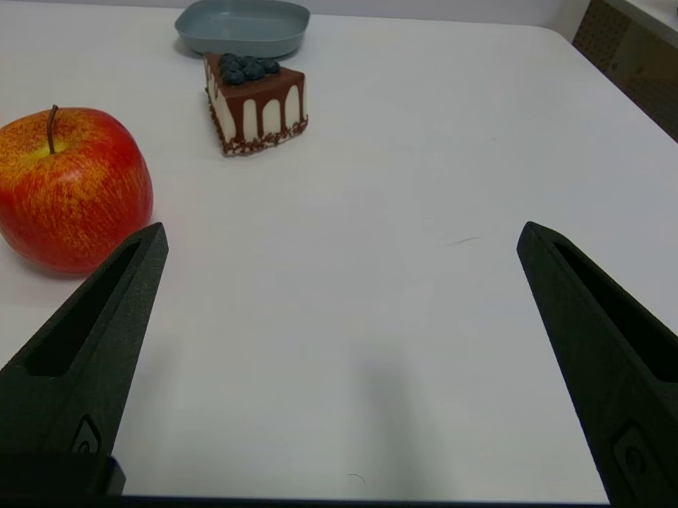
Q1. At what distance from the camera does the dish at pixel (242, 25) appear?
A1. 50.3 cm

Q2. the depth at point (205, 380)?
A2. 19.6 cm

Q3. What distance is there between point (500, 98) and the dish at pixel (242, 25)?
A3. 28.7 cm

Q4. Tell me the distance from the viewpoint to point (57, 80).
A4. 39.1 cm

